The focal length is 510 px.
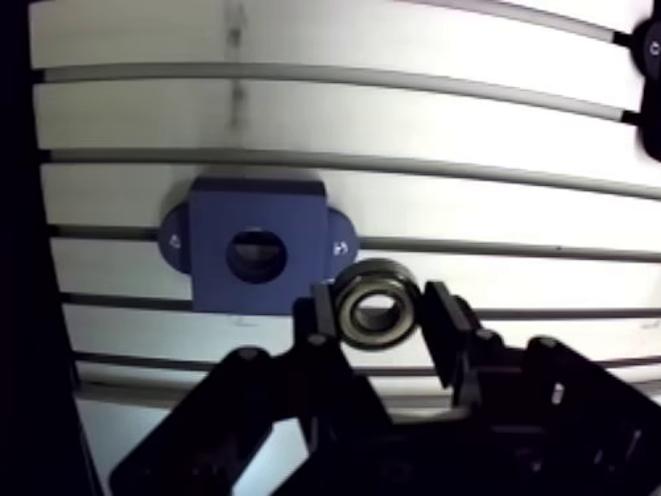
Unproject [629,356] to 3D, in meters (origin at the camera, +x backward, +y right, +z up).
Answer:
(-0.376, 0.261, -0.092)

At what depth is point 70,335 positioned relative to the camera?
322mm

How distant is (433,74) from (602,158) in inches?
5.18

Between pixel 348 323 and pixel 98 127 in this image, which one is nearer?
pixel 348 323

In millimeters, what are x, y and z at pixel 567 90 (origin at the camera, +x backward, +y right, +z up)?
(-277, 148, 97)

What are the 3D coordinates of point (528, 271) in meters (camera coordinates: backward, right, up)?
(-0.329, 0.136, -0.015)

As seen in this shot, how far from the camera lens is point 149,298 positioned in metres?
0.32

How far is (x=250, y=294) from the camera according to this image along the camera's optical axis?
0.951 ft

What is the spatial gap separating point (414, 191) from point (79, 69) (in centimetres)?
21.2

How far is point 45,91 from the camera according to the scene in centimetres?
25.2

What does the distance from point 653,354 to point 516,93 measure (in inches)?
10.75

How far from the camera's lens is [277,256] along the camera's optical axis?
293 mm

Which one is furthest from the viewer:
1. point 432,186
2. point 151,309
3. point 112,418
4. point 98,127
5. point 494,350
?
point 112,418

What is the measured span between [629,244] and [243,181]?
277 mm

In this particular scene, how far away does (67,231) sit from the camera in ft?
0.98

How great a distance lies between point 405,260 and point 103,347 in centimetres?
21.7

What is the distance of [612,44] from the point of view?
0.27m

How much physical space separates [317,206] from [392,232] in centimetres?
5.9

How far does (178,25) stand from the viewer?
0.25 meters

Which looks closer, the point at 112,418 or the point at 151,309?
the point at 151,309

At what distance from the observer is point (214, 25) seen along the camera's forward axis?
24.9 centimetres

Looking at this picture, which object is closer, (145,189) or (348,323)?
(348,323)

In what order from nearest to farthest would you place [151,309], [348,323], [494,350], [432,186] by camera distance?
1. [494,350]
2. [348,323]
3. [432,186]
4. [151,309]
